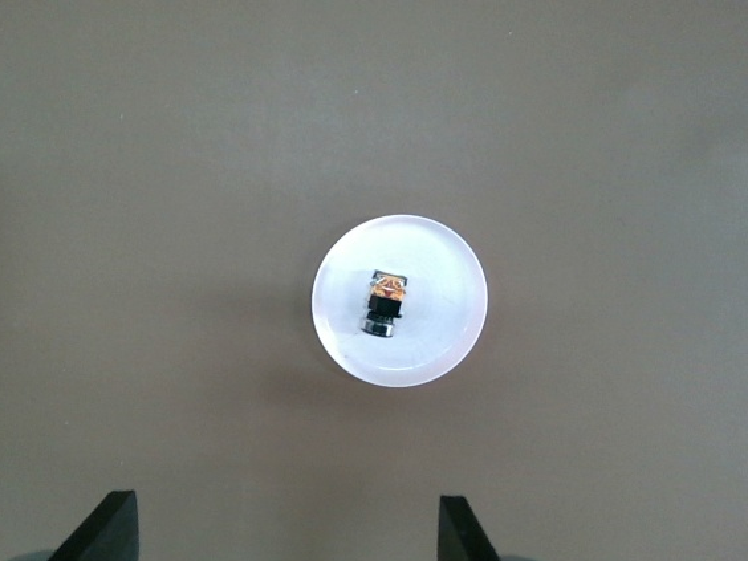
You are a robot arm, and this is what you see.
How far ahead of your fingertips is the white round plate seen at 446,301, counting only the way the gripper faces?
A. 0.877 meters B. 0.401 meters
B.
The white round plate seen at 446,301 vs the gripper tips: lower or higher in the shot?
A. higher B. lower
A.
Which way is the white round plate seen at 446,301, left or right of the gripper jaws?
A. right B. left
A.
